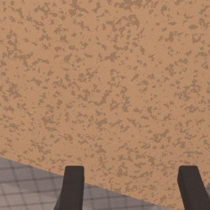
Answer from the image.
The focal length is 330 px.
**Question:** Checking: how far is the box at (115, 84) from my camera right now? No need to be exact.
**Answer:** roughly 20 centimeters

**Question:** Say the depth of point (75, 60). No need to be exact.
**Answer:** roughly 19 centimeters

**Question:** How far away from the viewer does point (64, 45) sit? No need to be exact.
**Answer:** roughly 18 centimeters

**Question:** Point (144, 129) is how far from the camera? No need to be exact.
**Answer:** roughly 21 centimeters

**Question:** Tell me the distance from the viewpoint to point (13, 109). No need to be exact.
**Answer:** roughly 21 centimeters

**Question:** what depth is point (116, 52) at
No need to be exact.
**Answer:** roughly 19 centimeters

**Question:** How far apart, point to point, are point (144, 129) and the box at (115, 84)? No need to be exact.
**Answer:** roughly 4 centimeters

